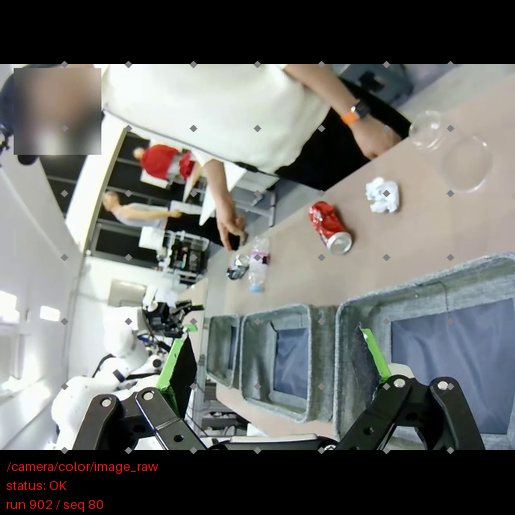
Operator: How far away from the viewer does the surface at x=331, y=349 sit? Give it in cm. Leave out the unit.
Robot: 49.0
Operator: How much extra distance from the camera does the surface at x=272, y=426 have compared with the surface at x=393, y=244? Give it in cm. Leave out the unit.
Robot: 21.9
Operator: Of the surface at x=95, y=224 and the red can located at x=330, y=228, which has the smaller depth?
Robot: red can located at x=330, y=228
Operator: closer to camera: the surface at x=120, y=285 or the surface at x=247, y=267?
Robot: surface at x=247, y=267
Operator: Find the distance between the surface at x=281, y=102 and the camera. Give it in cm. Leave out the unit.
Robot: 57.6
